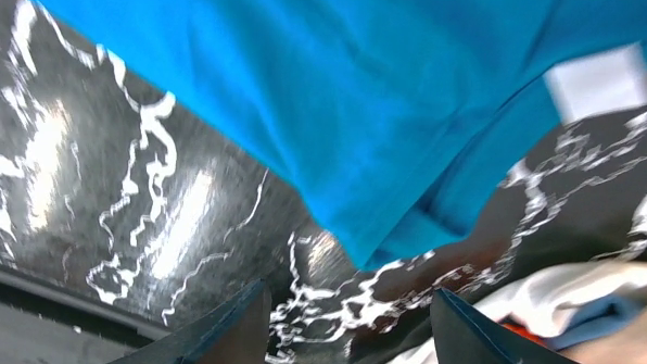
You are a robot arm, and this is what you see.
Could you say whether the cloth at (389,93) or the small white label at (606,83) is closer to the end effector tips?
The cloth

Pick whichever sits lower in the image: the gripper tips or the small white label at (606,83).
The gripper tips

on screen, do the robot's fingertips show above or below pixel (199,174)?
Below

